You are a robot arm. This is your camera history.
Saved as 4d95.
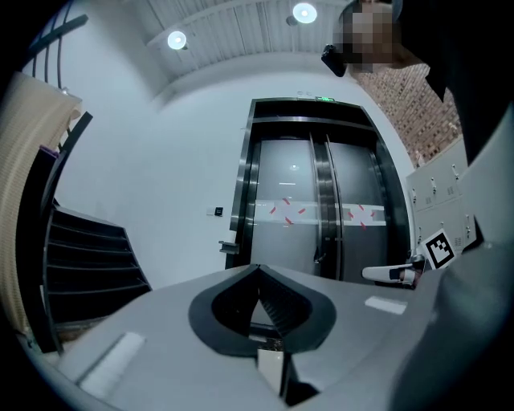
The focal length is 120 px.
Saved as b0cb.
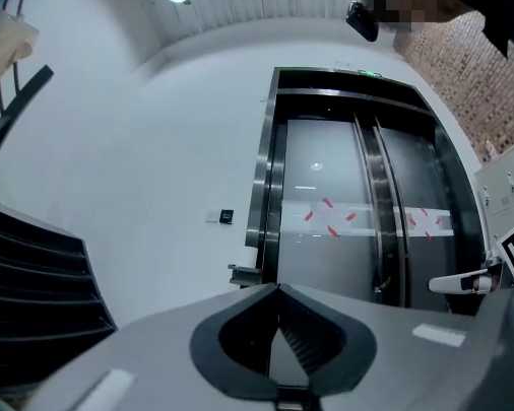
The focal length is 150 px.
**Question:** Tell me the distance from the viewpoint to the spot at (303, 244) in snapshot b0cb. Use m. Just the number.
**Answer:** 0.99

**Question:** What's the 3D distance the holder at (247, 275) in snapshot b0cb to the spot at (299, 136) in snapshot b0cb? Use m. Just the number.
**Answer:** 1.23

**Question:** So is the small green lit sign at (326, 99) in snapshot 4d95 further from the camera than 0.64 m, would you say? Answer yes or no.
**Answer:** Yes.

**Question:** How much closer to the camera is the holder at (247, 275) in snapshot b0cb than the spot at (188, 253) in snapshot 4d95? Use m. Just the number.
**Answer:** 0.37

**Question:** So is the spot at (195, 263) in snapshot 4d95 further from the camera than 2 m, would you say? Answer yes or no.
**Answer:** No.

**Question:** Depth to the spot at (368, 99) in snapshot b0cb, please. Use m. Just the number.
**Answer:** 1.09

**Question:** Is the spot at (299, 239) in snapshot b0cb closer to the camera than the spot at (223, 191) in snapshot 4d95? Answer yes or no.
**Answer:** Yes.

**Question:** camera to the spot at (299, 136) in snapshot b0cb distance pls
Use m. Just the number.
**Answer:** 1.32

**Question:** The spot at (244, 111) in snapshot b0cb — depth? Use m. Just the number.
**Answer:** 1.32

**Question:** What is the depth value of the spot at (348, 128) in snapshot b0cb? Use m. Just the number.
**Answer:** 1.24

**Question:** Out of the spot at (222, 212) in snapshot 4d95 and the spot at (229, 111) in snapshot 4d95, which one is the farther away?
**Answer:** spot at (229, 111) in snapshot 4d95

